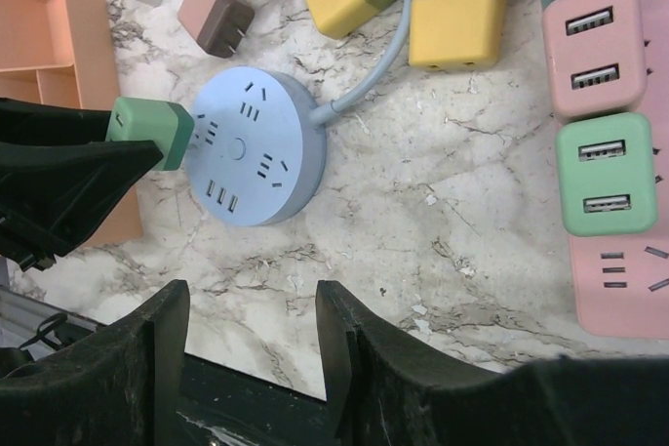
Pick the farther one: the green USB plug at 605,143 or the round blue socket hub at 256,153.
The round blue socket hub
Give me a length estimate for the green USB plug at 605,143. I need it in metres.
0.039 m
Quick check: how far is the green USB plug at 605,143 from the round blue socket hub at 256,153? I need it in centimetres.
18.8 cm
